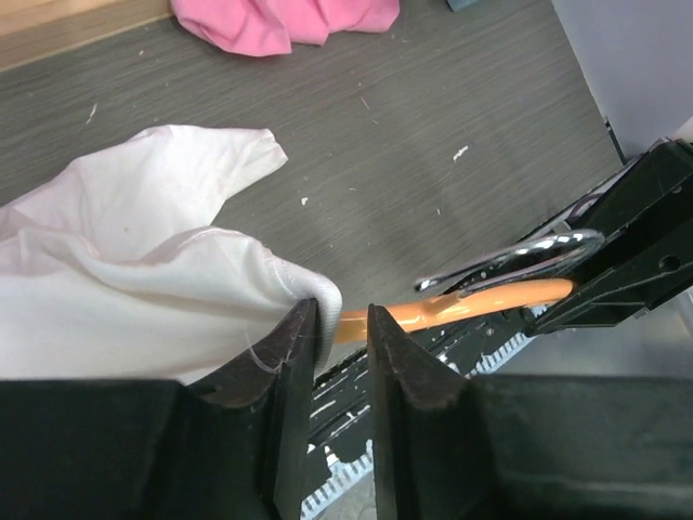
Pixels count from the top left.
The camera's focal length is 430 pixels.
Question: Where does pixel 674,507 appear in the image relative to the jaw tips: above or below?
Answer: below

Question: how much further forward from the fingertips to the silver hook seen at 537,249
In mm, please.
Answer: 92 mm

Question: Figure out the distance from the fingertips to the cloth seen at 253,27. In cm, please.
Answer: 43.2 cm

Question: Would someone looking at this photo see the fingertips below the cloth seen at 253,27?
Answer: yes

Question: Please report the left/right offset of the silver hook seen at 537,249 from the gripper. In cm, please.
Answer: right: 12.1 cm

